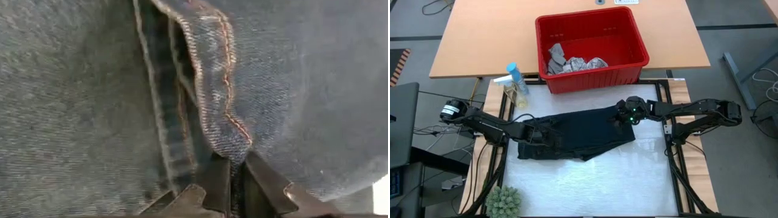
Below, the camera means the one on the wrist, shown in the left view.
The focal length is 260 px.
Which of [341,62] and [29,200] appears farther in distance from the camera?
[341,62]

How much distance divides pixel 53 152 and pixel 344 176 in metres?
0.15

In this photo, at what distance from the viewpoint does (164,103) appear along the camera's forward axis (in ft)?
0.38

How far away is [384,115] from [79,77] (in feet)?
0.58

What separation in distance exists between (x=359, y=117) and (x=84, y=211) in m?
0.16

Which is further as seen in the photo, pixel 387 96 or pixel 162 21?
pixel 387 96

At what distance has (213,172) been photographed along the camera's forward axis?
8.1 cm

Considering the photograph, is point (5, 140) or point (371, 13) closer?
point (5, 140)

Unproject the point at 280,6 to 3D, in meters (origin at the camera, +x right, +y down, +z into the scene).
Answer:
(0.043, -0.050, 0.125)

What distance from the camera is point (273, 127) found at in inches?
4.83

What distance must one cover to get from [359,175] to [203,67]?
4.81 inches

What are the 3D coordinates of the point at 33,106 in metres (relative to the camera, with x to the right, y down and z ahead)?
(-0.064, -0.001, 0.106)

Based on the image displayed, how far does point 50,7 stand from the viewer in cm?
10.3

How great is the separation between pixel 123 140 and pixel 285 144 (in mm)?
80

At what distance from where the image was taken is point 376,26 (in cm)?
15.2

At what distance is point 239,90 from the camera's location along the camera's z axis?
11.0 centimetres

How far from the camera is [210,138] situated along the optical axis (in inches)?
3.74

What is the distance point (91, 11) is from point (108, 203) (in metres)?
0.08

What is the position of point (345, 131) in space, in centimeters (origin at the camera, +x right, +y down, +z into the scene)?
(9.1, 1.3, 14.8)

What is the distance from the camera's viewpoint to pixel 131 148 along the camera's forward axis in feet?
0.39

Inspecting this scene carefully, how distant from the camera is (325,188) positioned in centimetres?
13.8
